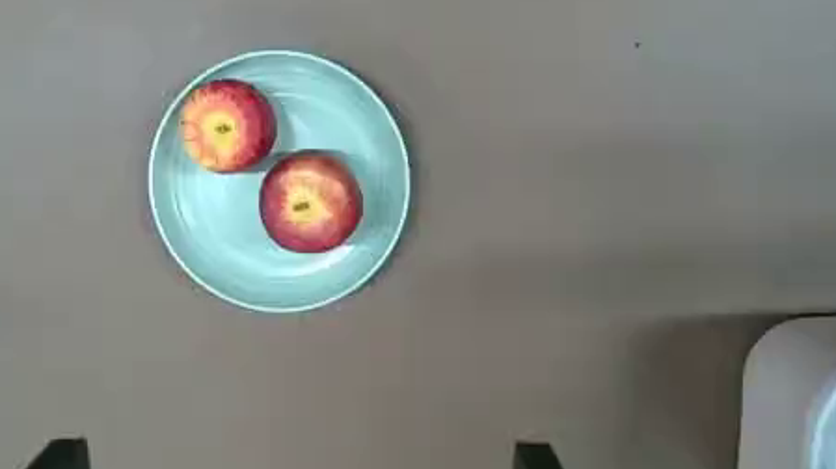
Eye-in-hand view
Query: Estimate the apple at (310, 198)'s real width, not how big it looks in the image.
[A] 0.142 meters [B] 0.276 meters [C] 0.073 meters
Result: C
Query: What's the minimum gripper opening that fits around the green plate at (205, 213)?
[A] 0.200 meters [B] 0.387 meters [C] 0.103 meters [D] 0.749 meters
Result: A
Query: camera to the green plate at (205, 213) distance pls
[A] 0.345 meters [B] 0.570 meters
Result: B
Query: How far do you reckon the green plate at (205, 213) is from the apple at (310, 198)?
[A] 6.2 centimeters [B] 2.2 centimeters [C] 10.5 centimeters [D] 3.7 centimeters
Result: C
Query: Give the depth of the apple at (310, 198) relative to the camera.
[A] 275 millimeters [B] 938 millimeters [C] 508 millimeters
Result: C
